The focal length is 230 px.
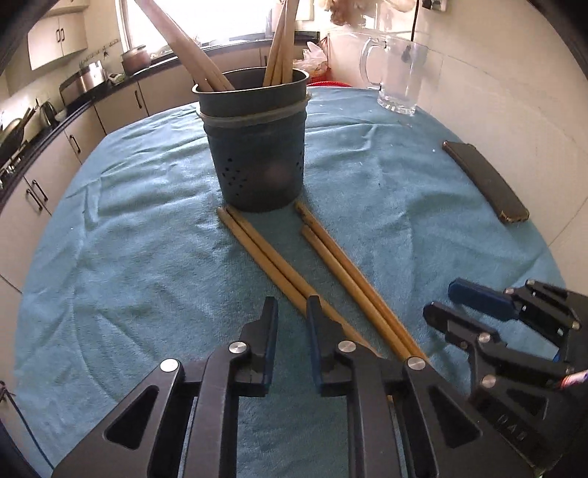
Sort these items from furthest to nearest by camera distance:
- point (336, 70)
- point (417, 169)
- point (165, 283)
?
1. point (336, 70)
2. point (417, 169)
3. point (165, 283)

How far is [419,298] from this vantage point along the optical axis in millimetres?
138

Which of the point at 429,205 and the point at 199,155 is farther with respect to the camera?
the point at 199,155

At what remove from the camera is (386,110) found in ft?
1.104

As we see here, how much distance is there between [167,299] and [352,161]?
8.57 inches

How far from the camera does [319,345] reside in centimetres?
8.1

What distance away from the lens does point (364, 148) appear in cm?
24.4

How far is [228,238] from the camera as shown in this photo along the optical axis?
169mm

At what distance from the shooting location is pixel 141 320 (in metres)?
0.128

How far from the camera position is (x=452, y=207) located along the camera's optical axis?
0.191 metres

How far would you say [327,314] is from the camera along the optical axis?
13.1 cm

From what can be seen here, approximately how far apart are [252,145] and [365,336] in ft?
0.457

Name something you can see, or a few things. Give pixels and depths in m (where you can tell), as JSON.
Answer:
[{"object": "blue towel", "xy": [129, 257], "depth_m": 0.158}, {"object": "clear glass pitcher", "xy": [401, 74]}, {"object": "dark phone", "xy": [485, 180]}, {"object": "dark perforated utensil holder", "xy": [257, 147], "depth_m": 0.135}]

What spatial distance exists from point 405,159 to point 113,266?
1.079 ft

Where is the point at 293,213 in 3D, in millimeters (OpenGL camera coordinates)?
(0, 26, -183)

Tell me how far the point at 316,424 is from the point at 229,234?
14.6cm

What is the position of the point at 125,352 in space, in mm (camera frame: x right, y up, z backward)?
(-117, -75, -112)

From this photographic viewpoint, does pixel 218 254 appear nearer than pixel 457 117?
Yes
